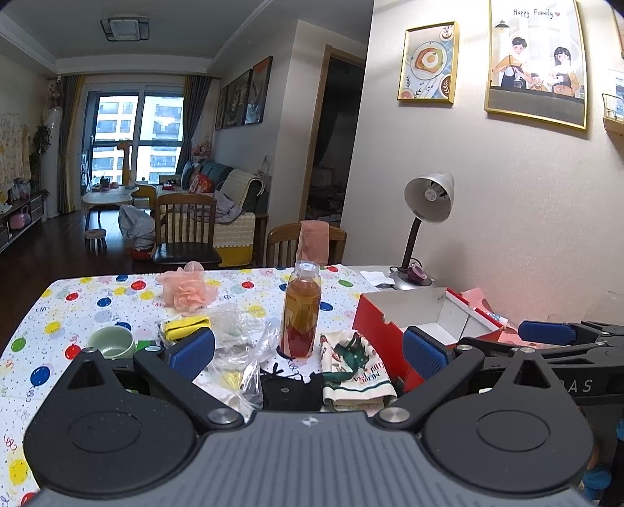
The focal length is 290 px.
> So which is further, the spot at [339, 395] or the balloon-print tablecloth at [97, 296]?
The balloon-print tablecloth at [97, 296] is further away.
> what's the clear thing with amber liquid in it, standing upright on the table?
It's a bottle.
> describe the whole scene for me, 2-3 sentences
A robot gripper is in the foreground, facing a dining table cluttered with a bottle, plastic bags, cloth items and an open box. Behind it is a living area with wooden chairs, a sofa and a bright window with dark curtains. Framed pictures hang on the walls.
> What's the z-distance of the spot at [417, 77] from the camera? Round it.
Maybe 100cm.
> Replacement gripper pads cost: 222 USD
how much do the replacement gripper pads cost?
The replacement gripper pads cost 222 USD.
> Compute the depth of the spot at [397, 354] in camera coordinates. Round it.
Maybe 49cm.
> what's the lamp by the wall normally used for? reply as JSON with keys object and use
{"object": "desk lamp", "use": "lighting up a work or reading area"}
